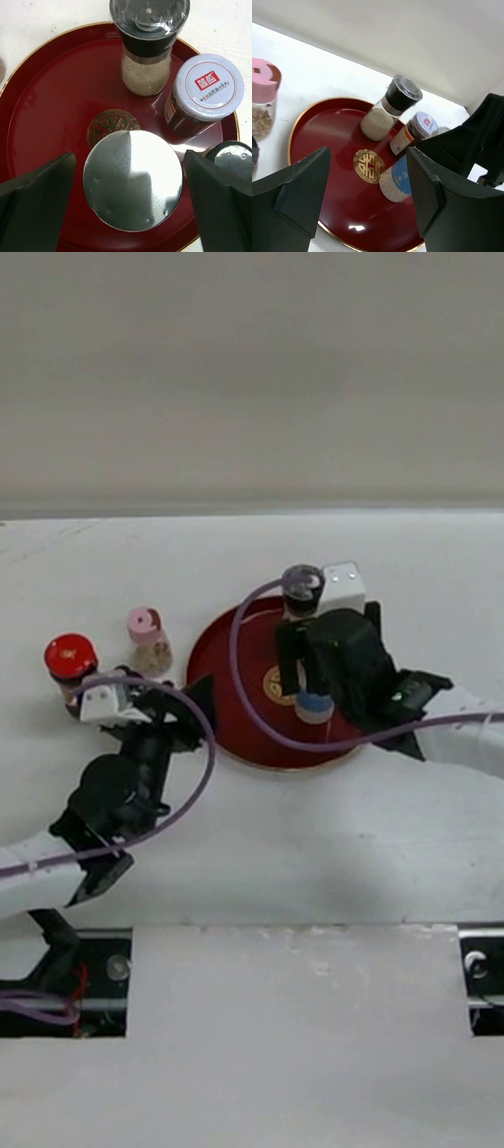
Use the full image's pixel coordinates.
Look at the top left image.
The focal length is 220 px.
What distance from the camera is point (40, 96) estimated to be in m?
0.30

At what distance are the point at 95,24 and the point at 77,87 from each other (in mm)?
86

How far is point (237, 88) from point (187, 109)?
0.05 m

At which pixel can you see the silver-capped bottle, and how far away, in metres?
[132,181], 0.119 metres

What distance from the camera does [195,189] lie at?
0.12 metres

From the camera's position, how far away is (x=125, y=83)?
28.1 cm

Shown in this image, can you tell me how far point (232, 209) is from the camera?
0.242 feet

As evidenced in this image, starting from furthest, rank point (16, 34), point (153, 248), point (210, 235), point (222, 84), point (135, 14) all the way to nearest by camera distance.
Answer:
point (16, 34) → point (153, 248) → point (222, 84) → point (135, 14) → point (210, 235)

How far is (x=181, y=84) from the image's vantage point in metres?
0.19

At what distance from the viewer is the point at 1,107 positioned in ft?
0.91

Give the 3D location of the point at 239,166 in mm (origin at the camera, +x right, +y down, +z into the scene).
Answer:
(87, 31, 159)

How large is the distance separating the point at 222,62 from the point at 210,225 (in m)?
0.15

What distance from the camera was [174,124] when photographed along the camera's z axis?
0.24 metres

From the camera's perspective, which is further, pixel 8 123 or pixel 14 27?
pixel 14 27

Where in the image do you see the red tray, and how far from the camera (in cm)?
(42, 98), 29.5 cm

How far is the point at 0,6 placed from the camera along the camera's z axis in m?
0.33

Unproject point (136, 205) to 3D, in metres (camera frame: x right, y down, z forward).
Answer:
(0.006, 0.044, 0.117)

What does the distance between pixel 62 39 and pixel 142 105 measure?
0.14m

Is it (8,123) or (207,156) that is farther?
(8,123)
